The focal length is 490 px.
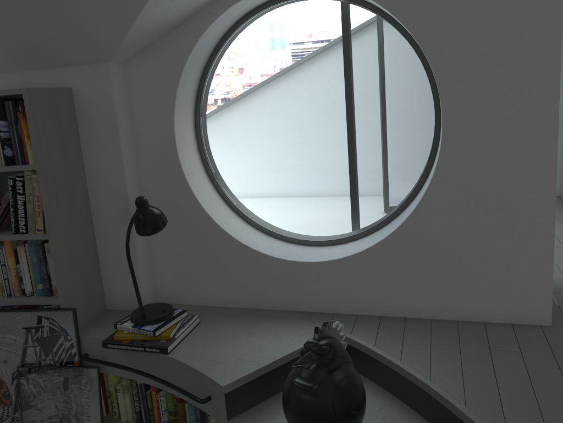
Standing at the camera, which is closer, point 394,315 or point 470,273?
point 470,273

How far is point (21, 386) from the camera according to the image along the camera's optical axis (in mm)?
2731

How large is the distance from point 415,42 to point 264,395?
1933mm

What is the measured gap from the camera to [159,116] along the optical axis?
2.81 metres

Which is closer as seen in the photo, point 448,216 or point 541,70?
point 541,70

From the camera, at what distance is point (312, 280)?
9.03 ft

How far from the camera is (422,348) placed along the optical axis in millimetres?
2312

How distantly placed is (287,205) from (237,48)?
1535 cm

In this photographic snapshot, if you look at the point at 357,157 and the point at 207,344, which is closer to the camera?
the point at 207,344

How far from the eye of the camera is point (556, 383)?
197cm

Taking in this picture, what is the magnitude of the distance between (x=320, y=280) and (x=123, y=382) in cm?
123

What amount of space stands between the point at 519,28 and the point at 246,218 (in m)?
1.81

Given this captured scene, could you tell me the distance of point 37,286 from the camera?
2.77m

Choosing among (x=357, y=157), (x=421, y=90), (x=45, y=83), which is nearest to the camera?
(x=45, y=83)

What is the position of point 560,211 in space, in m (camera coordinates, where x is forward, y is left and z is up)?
(4.45, -2.55, -0.14)

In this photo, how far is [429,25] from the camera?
2298 mm

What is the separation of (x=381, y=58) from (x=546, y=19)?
37.2m

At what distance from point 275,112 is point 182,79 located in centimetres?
2052

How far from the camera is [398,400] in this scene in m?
2.22

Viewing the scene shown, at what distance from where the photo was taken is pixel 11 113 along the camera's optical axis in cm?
255

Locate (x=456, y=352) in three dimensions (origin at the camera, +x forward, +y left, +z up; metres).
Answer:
(2.25, -0.81, -0.72)

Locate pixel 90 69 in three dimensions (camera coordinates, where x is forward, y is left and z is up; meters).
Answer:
(2.73, 1.07, 0.71)

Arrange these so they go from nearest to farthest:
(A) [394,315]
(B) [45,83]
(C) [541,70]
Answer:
(C) [541,70]
(A) [394,315]
(B) [45,83]
